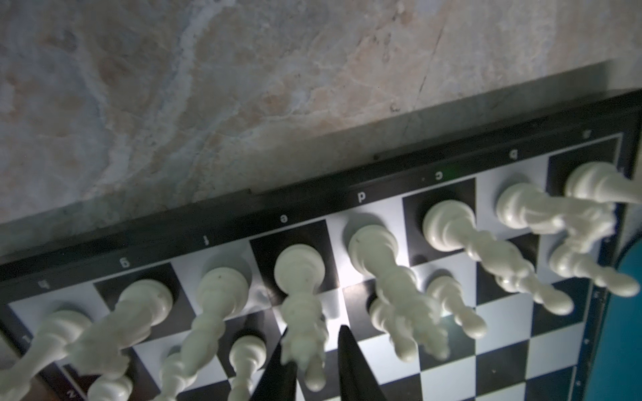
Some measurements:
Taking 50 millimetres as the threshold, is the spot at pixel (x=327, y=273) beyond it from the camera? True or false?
True
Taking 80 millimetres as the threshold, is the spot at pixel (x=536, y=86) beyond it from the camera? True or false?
True
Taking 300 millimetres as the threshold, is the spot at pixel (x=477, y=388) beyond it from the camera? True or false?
False
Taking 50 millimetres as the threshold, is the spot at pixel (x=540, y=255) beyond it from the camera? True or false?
True
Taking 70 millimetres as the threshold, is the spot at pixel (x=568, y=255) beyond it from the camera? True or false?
True
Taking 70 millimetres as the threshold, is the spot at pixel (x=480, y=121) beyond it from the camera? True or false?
True
